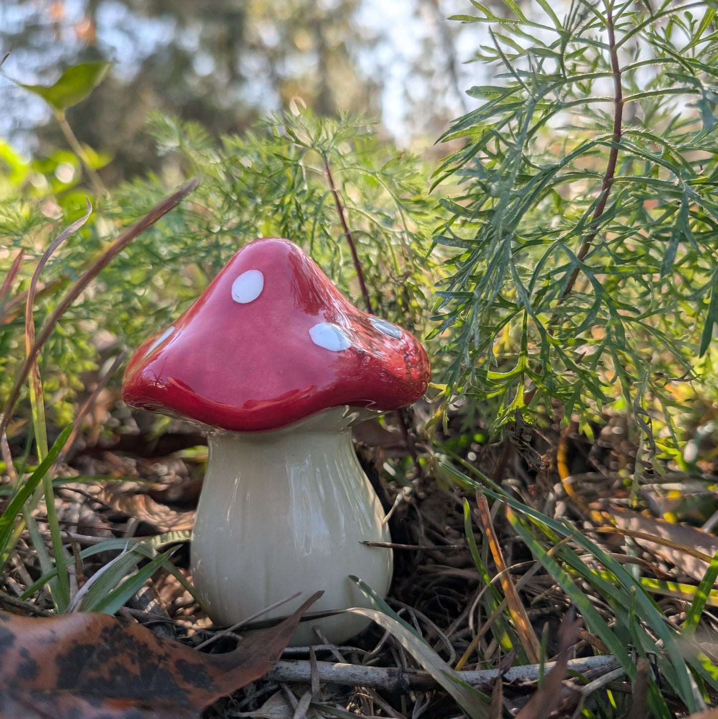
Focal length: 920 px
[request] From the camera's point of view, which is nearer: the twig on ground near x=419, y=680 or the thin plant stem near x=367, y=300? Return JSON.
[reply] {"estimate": "twig on ground"}
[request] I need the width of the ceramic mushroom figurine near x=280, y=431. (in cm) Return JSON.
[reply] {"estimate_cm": 7.8}
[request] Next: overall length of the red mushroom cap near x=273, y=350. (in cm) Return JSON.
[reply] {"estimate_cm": 7.2}
